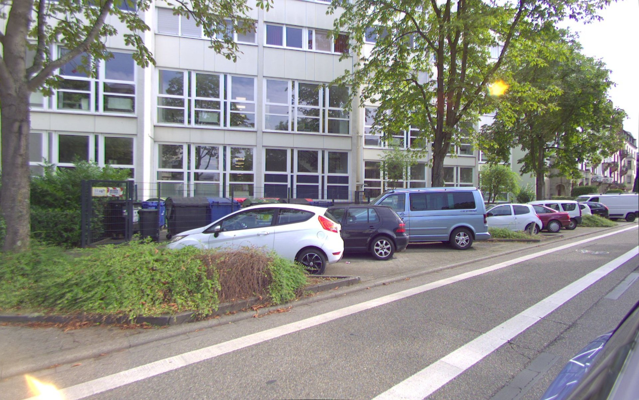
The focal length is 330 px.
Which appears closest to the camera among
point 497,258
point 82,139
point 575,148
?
point 497,258

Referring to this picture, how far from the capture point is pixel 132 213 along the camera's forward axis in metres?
11.7

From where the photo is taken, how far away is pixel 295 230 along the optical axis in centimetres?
663

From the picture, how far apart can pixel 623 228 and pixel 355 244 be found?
64.6 ft

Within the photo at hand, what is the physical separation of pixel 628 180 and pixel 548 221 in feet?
249

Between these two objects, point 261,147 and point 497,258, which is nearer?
point 497,258

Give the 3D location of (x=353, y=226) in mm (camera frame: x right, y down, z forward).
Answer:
(1027, 764, 8807)

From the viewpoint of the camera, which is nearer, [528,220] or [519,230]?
[519,230]

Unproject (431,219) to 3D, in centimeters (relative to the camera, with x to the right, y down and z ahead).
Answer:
(374, 71, 1061)

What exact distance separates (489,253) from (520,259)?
890 mm

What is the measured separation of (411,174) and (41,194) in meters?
21.2

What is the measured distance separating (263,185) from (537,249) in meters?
12.7

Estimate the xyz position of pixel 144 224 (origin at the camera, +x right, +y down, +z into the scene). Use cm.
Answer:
(-538, 87, 1039)

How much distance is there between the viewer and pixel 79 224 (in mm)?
9669

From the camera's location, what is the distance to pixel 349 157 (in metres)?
19.3

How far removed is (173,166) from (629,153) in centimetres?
9015

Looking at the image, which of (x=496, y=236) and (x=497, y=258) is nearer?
(x=497, y=258)

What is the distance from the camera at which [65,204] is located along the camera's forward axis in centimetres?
964

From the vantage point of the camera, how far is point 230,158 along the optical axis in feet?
66.5

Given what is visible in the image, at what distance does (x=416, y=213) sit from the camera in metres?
10.7

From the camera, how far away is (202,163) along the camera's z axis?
72.7ft

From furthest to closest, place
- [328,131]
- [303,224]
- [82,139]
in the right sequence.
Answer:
[328,131], [82,139], [303,224]

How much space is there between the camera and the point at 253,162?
17951mm
